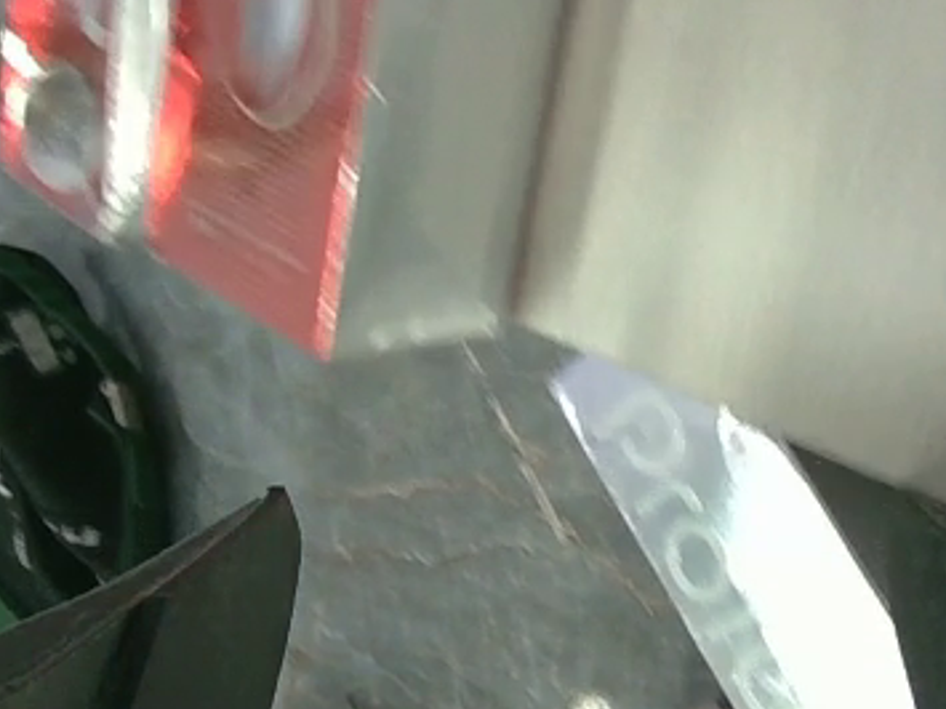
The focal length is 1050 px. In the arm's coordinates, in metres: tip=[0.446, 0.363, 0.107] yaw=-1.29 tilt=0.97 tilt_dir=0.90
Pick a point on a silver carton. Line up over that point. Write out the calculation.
Silver carton: at (768, 641)
Spot straight below the gripper: (782, 461)
Error right in the image ≈ -0.004 m
Error up in the image ≈ -0.035 m
Image right, in the arm's axes = (cos(yaw), sin(yaw)) = (cos(-1.29), sin(-1.29)) = (0.277, -0.961)
Image up, in the arm's axes = (-sin(yaw), cos(yaw)) = (0.961, 0.277)
Move = error right · image right + error up · image up = -0.004 · (0.277, -0.961) + (-0.035) · (0.961, 0.277) = (-0.035, -0.006) m
Target = tip + move = (0.446, 0.363) + (-0.035, -0.006) = (0.411, 0.357) m
Length of the move = √((-0.035)² + (-0.006)²) = 0.036 m
Lined up before the move (within 0.02 m)? 0.036 ≥ 0.02, so no
